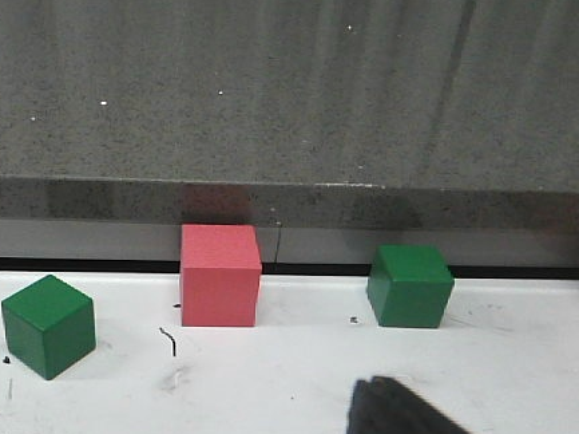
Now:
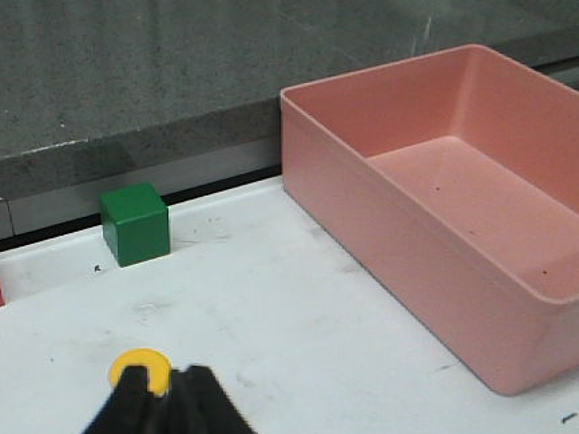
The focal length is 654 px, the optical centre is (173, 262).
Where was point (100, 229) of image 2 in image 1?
[366, 281]
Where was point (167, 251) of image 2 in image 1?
[436, 325]
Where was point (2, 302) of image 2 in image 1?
[252, 323]
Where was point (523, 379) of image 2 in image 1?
out of view
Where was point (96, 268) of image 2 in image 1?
[353, 319]
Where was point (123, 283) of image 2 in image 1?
[380, 343]
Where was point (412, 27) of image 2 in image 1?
out of view
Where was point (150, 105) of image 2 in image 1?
[459, 168]
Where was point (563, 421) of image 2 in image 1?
out of view
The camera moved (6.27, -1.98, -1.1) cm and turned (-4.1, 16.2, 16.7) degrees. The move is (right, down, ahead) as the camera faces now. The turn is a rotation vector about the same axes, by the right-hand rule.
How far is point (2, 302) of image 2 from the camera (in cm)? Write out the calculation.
In image 1: (252, 323)
Lens distortion: small
Corrected for the turn = (252, 323) rotated by (4.1, -16.2, -16.7) degrees = (76, 278)
Parallax in x = 76 − 2 = 74 px
Pixels from centre = 76 − 173 = -97 px
Depth = (focal length × move right − pixels from centre × move ahead) / parallax = (654 × 6.27 − (-97) × (-1.1)) / 74 = (4100.58 − 106.7) / 74 = 3993.88 / 74 = 54.0 cm
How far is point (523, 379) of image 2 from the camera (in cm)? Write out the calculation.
In image 1: out of view, so can't triangulate
Depth ≈ 44.0 cm
